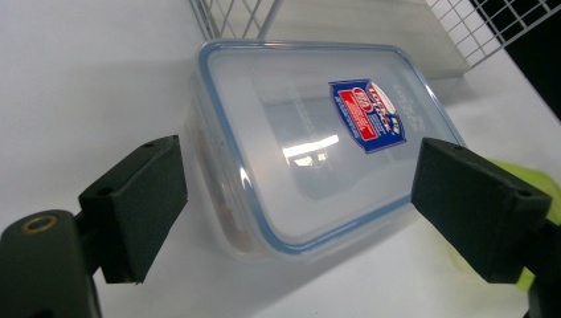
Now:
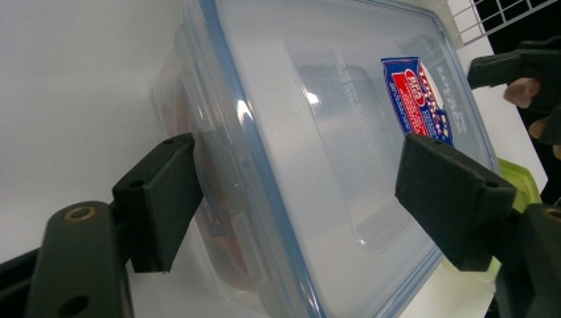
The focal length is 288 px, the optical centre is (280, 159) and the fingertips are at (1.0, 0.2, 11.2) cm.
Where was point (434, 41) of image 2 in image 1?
[395, 67]
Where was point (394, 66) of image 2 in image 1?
[342, 87]
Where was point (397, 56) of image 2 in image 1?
[346, 79]
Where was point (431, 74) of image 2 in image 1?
[384, 90]
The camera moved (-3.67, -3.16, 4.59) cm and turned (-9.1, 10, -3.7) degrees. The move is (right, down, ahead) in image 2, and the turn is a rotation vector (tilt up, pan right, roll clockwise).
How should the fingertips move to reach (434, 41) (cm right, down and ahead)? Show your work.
Same point in image 1: (395, 67)
Lens distortion: small
Corrected for the turn = (395, 67) rotated by (9.1, -10, 3.7) degrees = (352, 27)
Parallax in x = 352 − 434 = -82 px
Pixels from centre = 352 − 280 = 72 px
Depth = (focal length × move right − pixels from centre × move ahead) ÷ parallax = (288 × (-3.67) − 72 × 4.59) ÷ (-82) = (-1056.96 − 330.48) ÷ (-82) = -1387.44 ÷ (-82) = 16.9 cm
Right of the camera = (x − centre x) × depth ÷ focal length = (434 − 280) × 16.9 ÷ 288 = 9.0 cm
Down from the camera = (y − centre y) × depth ÷ focal length = (41 − 159) × 16.9 ÷ 288 = -6.9 cm
From the fingertips = (right, down, depth) − fingertips = (9.0, -6.9, 16.9) − (1.0, 0.2, 11.2) = (8.0, -7.1, 5.7) cm
Would the fingertips close on that exact spot? no
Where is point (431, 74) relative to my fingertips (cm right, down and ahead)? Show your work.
Same point in image 1: (384, 90)
Lens distortion: small
Corrected for the turn = (384, 90) rotated by (9.1, -10, 3.7) degrees = (339, 49)
Parallax in x = 339 − 431 = -92 px
Pixels from centre = 339 − 280 = 59 px
Depth = (focal length × move right − pixels from centre × move ahead) ÷ parallax = (288 × (-3.67) − 59 × 4.59) ÷ (-92) = (-1056.96 − 270.81) ÷ (-92) = -1327.77 ÷ (-92) = 14.4 cm
Right of the camera = (x − centre x) × depth ÷ focal length = (431 − 280) × 14.4 ÷ 288 = 7.6 cm
Down from the camera = (y − centre y) × depth ÷ focal length = (74 − 159) × 14.4 ÷ 288 = -4.2 cm
From the fingertips = (right, down, depth) − fingertips = (7.6, -4.2, 14.4) − (1.0, 0.2, 11.2) = (6.6, -4.4, 3.2) cm
Would the fingertips close on that exact spot? no
